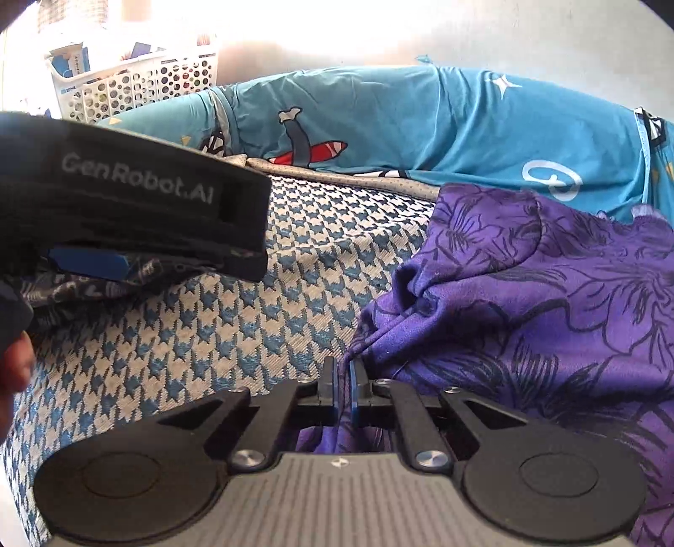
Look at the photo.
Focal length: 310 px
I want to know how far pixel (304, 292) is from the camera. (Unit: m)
Roughly 0.236 m.
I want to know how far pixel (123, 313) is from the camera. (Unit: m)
Roughly 0.214 m.
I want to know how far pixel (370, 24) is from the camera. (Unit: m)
Roughly 0.384 m.
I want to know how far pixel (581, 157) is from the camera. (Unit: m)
Roughly 0.256 m.
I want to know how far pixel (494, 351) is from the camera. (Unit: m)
Roughly 0.130 m.
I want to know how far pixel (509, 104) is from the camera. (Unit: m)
Roughly 0.288 m.
